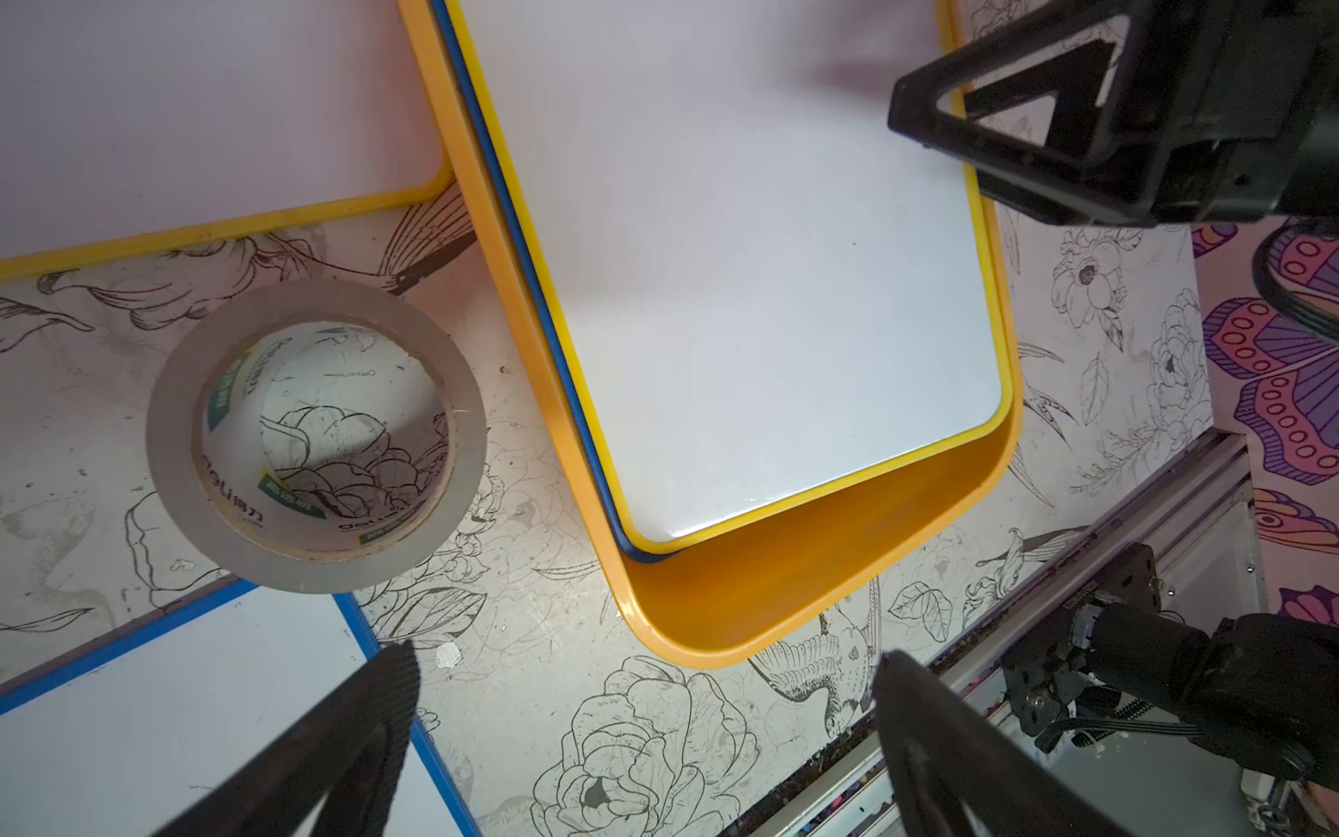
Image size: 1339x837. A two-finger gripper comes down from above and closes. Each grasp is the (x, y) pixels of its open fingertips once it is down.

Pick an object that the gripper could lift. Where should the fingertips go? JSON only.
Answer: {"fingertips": [[270, 271], [321, 374]]}

